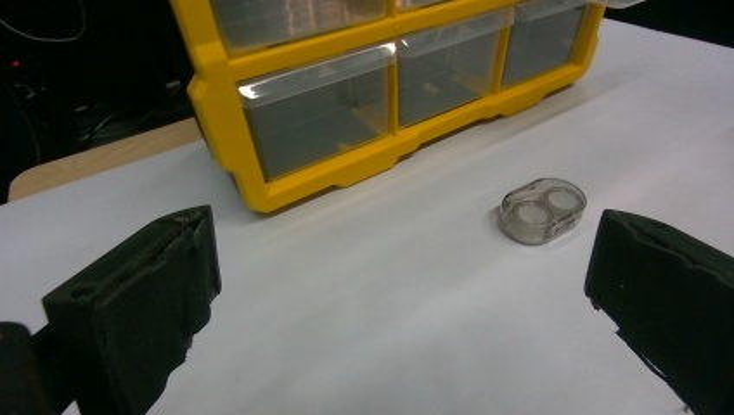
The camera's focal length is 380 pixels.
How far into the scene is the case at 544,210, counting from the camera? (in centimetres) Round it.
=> 26 centimetres
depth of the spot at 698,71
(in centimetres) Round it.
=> 43 centimetres
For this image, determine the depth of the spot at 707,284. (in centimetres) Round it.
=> 6 centimetres
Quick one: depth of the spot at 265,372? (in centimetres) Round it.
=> 20 centimetres
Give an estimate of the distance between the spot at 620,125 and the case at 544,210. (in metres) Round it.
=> 0.18 metres
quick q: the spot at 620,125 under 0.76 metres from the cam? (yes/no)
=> yes
